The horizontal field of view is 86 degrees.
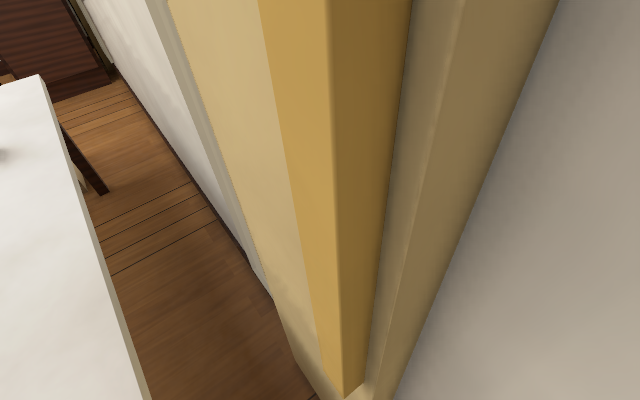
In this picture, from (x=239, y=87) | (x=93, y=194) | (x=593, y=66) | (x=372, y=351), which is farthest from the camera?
(x=93, y=194)

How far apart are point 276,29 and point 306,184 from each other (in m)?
0.083

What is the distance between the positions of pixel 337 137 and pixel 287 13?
0.050 metres

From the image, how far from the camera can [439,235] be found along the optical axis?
0.242 m

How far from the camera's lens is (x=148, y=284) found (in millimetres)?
1667

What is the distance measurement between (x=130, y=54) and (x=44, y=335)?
1.358 meters

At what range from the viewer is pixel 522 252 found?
0.763ft

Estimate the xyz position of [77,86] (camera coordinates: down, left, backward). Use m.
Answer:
(-0.967, 2.066, -2.913)

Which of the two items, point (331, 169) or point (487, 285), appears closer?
point (331, 169)

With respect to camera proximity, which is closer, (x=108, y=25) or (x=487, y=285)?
(x=487, y=285)

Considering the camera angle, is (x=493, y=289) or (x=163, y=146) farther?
(x=163, y=146)

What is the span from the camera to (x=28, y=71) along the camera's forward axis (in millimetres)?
2633

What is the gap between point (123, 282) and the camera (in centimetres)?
168.3

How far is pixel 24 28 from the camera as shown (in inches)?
97.63

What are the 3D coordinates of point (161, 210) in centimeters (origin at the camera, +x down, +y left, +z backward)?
(6.1, 92.2, -198.9)

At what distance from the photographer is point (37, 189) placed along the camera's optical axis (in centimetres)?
108.9

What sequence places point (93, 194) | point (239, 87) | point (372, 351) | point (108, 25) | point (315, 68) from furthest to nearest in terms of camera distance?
point (93, 194) > point (108, 25) > point (372, 351) > point (239, 87) > point (315, 68)

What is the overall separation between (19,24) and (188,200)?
1.913m

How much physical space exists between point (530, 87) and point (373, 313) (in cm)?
23.4

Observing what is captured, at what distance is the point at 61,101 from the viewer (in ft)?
9.511

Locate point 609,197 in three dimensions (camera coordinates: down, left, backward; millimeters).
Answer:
(-1, -144, -170)

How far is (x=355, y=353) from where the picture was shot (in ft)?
1.238

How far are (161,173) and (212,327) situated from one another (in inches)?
45.44
